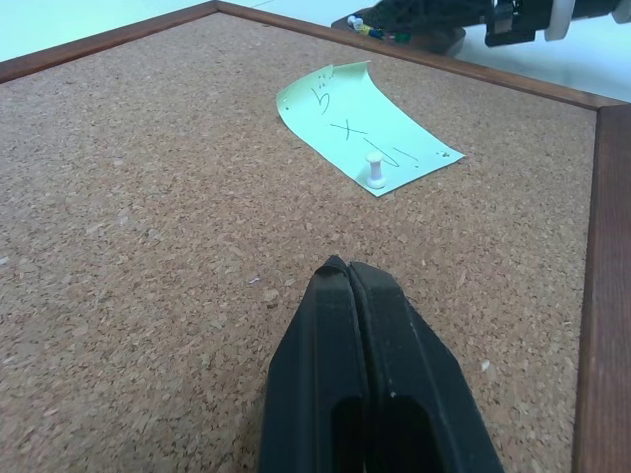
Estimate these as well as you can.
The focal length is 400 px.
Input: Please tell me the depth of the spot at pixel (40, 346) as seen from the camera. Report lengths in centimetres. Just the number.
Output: 9
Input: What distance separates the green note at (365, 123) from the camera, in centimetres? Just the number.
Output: 18
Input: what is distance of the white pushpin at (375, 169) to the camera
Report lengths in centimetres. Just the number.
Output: 15
